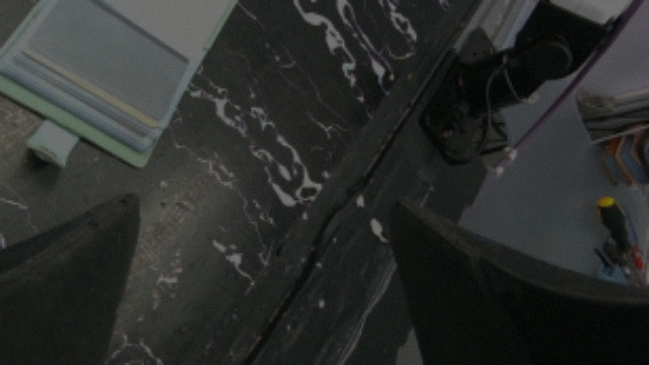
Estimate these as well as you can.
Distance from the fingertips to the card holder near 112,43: 17.0 cm.
